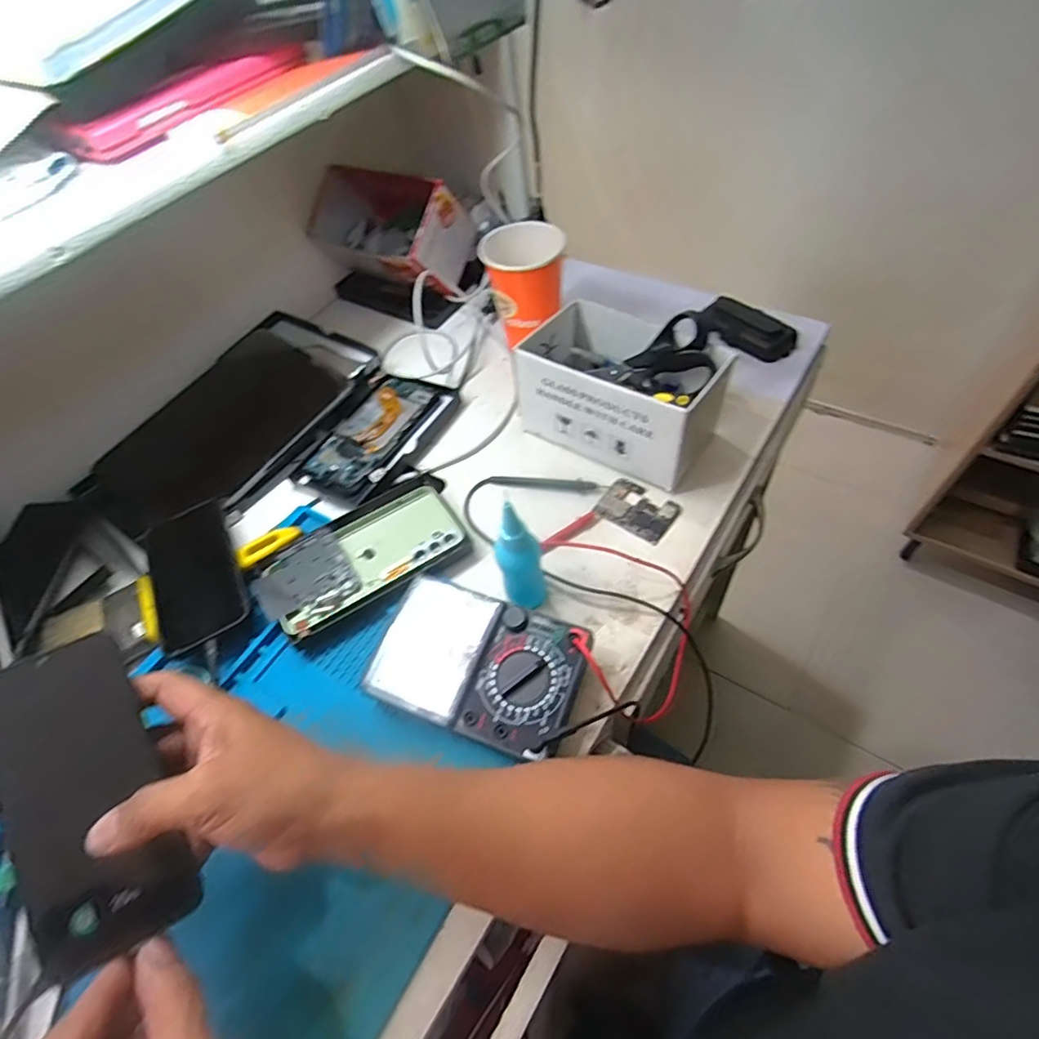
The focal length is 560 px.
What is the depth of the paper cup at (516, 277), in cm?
60.4
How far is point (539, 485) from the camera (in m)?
0.532
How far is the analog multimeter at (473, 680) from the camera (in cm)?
41.8
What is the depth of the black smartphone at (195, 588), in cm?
49.1
